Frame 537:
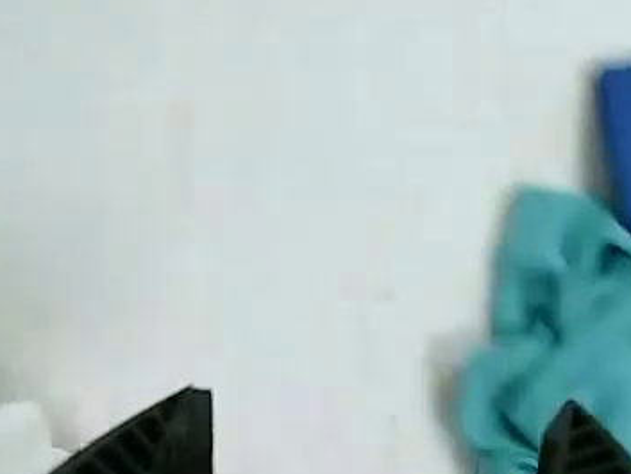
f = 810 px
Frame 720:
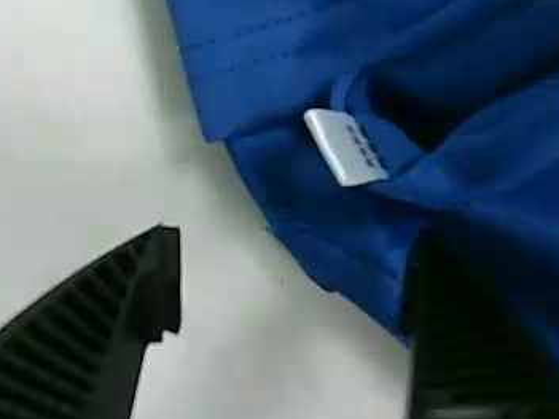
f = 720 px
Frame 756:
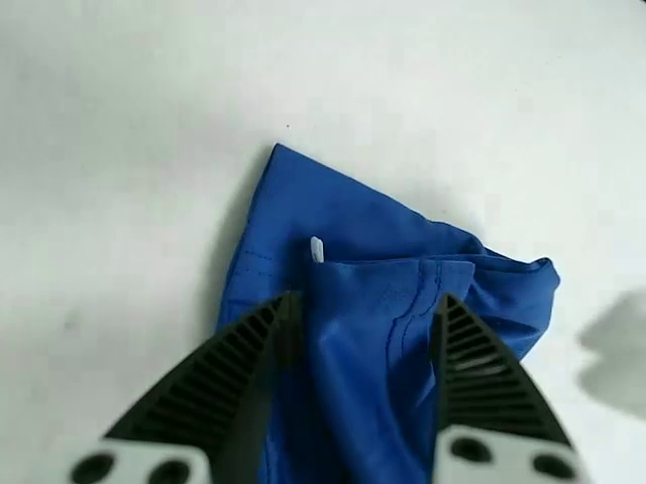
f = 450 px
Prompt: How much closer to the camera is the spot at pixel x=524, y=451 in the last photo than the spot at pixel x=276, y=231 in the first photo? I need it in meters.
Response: 0.219 meters.

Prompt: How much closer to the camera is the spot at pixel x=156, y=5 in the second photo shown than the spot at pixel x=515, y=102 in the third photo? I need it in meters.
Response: 0.088 meters.

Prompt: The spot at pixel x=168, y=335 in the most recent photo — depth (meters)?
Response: Approx. 0.181 meters.

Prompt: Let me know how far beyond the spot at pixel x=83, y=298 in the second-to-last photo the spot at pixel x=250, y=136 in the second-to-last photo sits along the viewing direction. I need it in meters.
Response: Approx. 0.042 meters.

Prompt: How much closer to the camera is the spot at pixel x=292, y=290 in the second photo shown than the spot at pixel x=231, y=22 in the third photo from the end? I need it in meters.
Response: 0.150 meters.

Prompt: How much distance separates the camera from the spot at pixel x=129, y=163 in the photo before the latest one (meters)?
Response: Approx. 0.154 meters.

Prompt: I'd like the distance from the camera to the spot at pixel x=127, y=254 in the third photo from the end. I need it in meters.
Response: Approx. 0.297 meters.

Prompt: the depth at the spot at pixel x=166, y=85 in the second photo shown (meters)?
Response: Approx. 0.151 meters.

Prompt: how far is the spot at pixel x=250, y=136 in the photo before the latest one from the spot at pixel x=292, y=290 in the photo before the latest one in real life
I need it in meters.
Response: Approx. 0.036 meters.

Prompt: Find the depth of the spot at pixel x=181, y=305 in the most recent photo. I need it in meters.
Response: Approx. 0.182 meters.

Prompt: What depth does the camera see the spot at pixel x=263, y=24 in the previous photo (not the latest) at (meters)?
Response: Approx. 0.146 meters.

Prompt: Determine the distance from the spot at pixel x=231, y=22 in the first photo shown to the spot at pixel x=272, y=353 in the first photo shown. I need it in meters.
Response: Approx. 0.127 meters.

